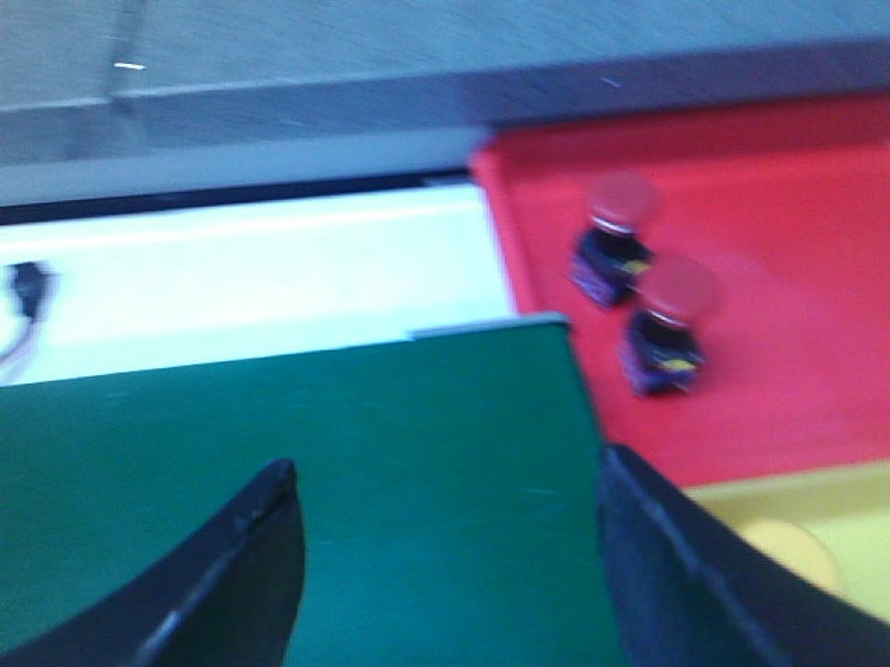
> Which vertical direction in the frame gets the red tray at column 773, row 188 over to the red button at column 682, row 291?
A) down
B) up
A
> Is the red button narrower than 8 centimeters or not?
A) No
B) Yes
B
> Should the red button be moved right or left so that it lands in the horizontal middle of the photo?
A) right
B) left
B
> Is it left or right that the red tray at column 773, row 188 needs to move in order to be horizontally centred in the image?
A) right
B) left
B
